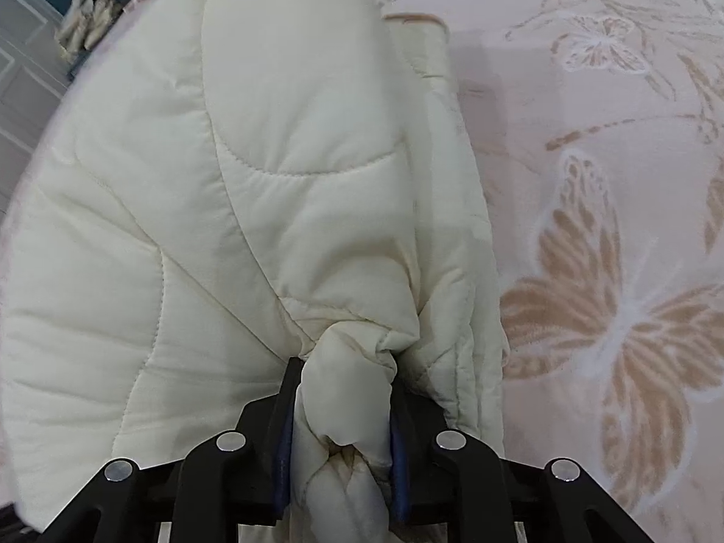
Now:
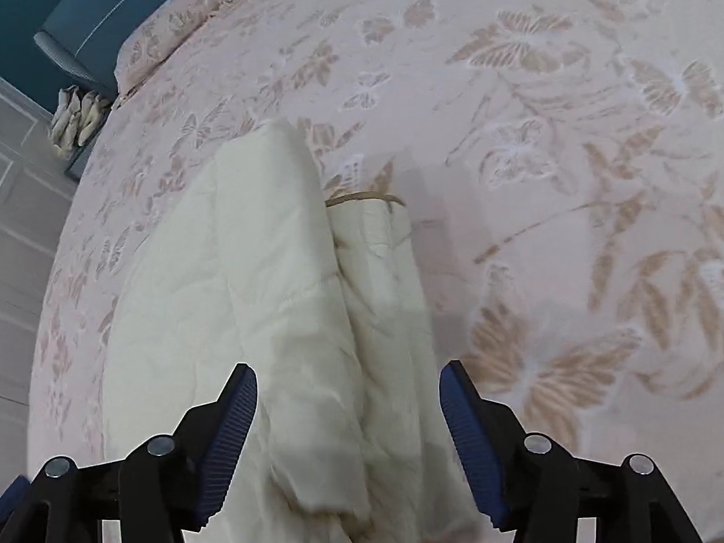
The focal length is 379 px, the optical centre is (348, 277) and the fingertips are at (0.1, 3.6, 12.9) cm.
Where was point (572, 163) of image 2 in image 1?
[668, 69]
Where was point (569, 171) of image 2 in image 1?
[666, 77]
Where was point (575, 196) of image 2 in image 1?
[676, 103]
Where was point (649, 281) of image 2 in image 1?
out of view
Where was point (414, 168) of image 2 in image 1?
[463, 39]
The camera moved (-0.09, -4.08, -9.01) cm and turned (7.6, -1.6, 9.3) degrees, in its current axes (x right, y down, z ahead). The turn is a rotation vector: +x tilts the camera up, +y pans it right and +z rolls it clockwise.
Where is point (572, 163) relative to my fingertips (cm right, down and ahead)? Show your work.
Same point in image 1: (668, 69)
Lens distortion: too large to triangulate
Depth by eye ≈ 22.4 cm
Right of the camera ≈ 15.8 cm
Down from the camera ≈ -8.0 cm
Offset = (right, down, depth) − fingertips = (15.8, -8.0, 22.4) − (0.1, 3.6, 12.9) = (15.7, -11.6, 9.5) cm
Between the fingers? no
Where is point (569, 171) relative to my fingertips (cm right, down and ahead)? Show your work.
Same point in image 1: (666, 77)
Lens distortion: too large to triangulate
Depth by eye ≈ 22.3 cm
Right of the camera ≈ 15.4 cm
Down from the camera ≈ -7.3 cm
Offset = (right, down, depth) − fingertips = (15.4, -7.3, 22.3) − (0.1, 3.6, 12.9) = (15.3, -10.9, 9.4) cm
Between the fingers? no
